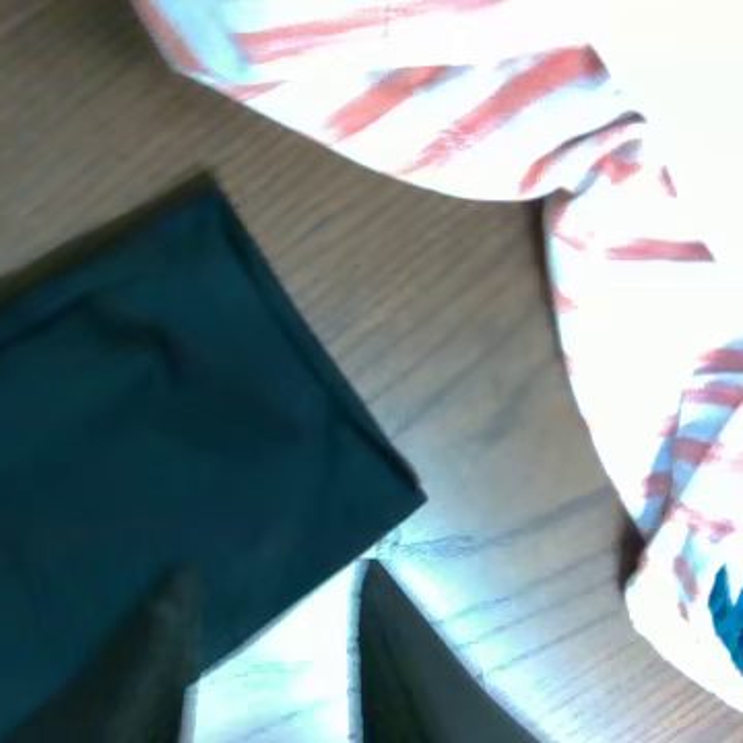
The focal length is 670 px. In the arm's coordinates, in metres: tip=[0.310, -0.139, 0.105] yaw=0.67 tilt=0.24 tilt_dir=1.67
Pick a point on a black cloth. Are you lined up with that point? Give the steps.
Black cloth: at (126, 436)
Where the gripper would land: (227, 398)
Offset right in the image ≈ -0.031 m
Offset up in the image ≈ -0.012 m
Image right, in the arm's axes = (cos(yaw), sin(yaw)) = (cos(0.67), sin(0.67)) = (0.784, 0.621)
Image up, in the arm's axes = (-sin(yaw), cos(yaw)) = (-0.621, 0.784)
Move = offset right · image right + offset up · image up = -0.031 · (0.784, 0.621) + (-0.012) · (-0.621, 0.784) = (-0.017, -0.029) m
Target = tip + move = (0.310, -0.139) + (-0.017, -0.029) = (0.293, -0.168) m
Length of the move = √((-0.017)² + (-0.029)²) = 0.034 m
Lined up (within 0.02 m)? 0.034 ≥ 0.02, so no
